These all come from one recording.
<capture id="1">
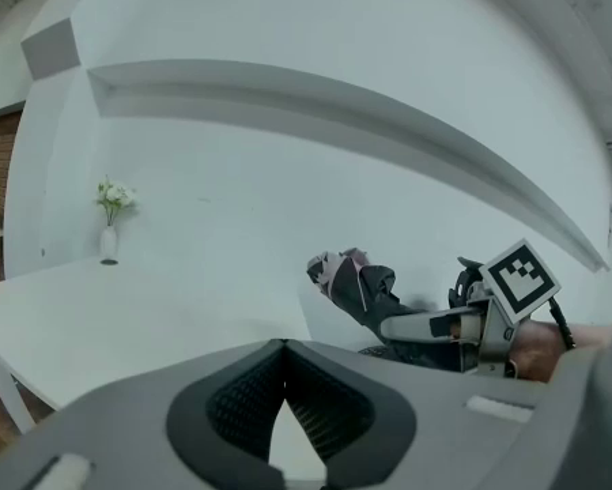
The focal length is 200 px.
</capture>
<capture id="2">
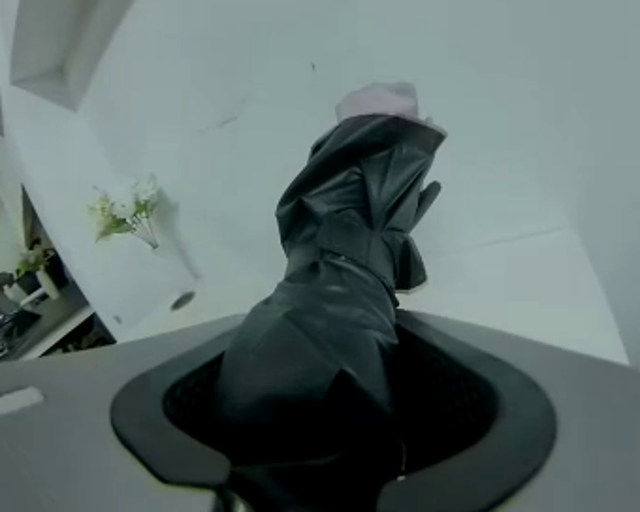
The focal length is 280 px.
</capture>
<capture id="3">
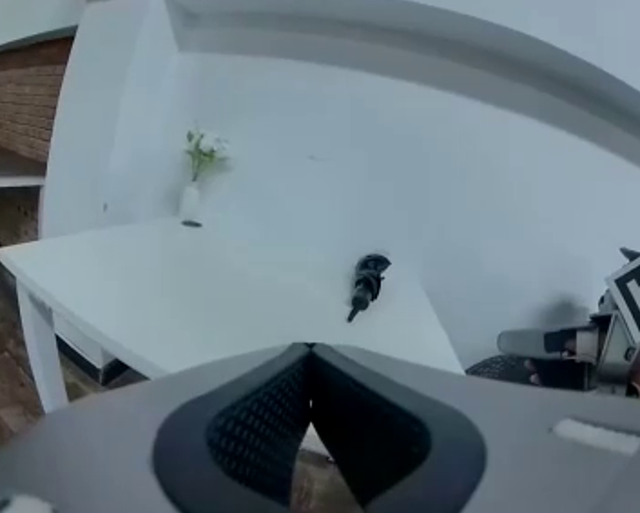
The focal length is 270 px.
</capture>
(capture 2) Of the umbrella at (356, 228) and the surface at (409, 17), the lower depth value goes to the umbrella at (356, 228).
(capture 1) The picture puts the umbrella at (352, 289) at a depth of 29.0 cm.
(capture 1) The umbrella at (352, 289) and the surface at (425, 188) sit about 71.1 cm from each other.
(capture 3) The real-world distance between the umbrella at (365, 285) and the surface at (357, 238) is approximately 24.3 cm.
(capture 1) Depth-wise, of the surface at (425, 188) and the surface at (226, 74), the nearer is the surface at (226, 74).
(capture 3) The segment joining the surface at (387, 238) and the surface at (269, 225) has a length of 35.8 cm.
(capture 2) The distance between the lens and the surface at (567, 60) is 16.6 cm.
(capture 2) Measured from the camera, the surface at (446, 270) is 32.4 cm away.
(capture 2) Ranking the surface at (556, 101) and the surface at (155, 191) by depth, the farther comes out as the surface at (155, 191).
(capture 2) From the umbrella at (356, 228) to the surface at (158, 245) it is 64.8 cm.
